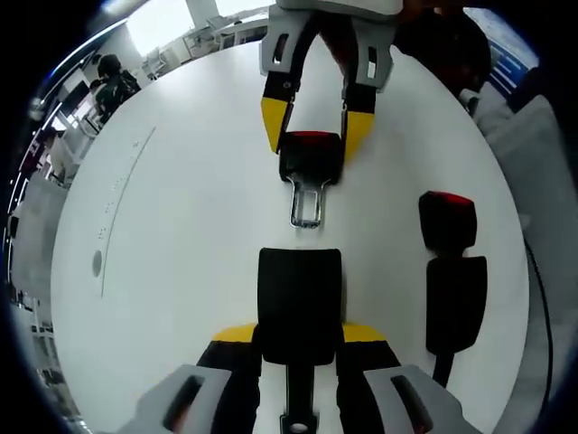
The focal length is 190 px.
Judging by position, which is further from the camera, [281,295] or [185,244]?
[185,244]

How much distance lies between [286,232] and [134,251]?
7.30 inches

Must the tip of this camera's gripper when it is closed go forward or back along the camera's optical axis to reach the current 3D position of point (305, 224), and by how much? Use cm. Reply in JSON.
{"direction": "forward", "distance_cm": 3.1}

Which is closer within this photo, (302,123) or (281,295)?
(281,295)

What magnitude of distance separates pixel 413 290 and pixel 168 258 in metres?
0.222

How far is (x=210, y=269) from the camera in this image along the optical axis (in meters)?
0.149

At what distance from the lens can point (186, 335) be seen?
13.1cm

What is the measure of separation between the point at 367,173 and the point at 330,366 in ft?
0.548

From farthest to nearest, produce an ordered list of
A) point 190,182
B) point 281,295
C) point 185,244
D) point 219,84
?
1. point 219,84
2. point 190,182
3. point 185,244
4. point 281,295

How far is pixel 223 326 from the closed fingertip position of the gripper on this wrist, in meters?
0.068

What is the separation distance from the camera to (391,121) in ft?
0.606

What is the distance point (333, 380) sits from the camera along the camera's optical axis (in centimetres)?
11.2

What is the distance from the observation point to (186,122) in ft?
0.740

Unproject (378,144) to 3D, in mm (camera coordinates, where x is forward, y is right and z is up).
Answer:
(174, 86, 92)

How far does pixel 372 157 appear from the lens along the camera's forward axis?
0.169 meters

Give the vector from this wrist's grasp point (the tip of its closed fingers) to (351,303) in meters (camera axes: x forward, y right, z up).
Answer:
(0.015, 0.037, 0.005)

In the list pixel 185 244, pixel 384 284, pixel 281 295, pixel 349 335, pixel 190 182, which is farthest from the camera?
pixel 190 182

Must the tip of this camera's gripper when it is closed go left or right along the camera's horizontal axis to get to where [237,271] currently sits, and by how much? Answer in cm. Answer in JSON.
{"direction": "left", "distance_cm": 5.1}

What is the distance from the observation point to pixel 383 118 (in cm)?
18.7

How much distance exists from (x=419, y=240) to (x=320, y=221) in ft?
0.289

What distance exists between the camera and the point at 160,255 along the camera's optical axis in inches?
6.23

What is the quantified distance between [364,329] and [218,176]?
184 millimetres

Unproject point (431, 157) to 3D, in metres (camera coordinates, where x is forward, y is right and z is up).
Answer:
(0.164, 0.150, 0.082)

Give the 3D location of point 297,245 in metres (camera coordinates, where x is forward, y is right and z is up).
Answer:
(0.148, 0.000, -0.011)

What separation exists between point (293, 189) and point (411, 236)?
11.1 centimetres

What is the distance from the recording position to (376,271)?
0.136m
